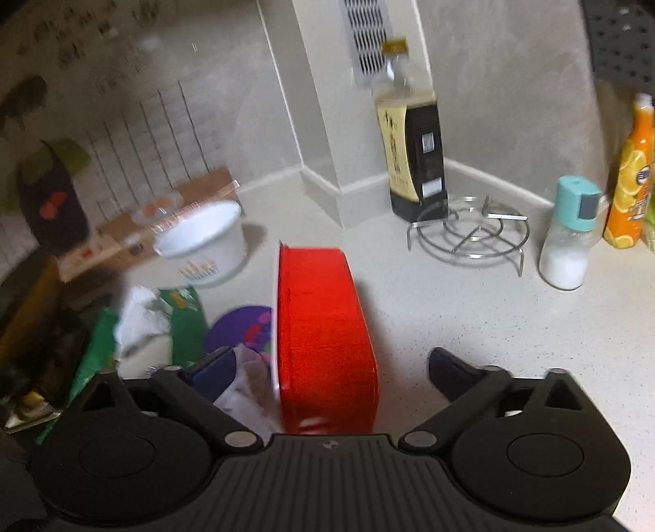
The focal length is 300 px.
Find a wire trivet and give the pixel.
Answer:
(471, 233)

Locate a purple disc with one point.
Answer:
(241,327)

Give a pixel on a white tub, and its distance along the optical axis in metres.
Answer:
[204,241], 0.383 metres

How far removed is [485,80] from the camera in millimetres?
308

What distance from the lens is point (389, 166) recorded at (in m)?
0.42

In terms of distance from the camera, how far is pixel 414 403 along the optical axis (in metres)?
0.23

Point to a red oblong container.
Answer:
(322, 327)

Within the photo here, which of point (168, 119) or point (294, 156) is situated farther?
point (294, 156)

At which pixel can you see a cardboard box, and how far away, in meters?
(135, 233), 0.539 meters

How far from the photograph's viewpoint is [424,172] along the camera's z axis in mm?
384

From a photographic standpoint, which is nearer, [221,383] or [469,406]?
[469,406]

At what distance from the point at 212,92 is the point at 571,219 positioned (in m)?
0.59

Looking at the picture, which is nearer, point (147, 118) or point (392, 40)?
point (392, 40)

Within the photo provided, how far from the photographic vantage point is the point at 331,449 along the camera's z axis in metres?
0.05

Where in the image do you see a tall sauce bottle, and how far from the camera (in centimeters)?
(413, 143), 35.6 centimeters

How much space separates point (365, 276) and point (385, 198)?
6.71 inches

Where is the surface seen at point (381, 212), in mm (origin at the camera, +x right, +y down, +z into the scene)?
(81, -104, 486)

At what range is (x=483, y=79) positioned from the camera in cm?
31.0

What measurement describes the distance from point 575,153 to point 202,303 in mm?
520

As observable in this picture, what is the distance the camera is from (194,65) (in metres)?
0.42

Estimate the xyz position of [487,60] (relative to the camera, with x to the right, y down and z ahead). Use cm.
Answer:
(20.4, -28.3, 28.5)

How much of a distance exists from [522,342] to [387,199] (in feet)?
1.03

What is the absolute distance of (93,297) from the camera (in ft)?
1.68
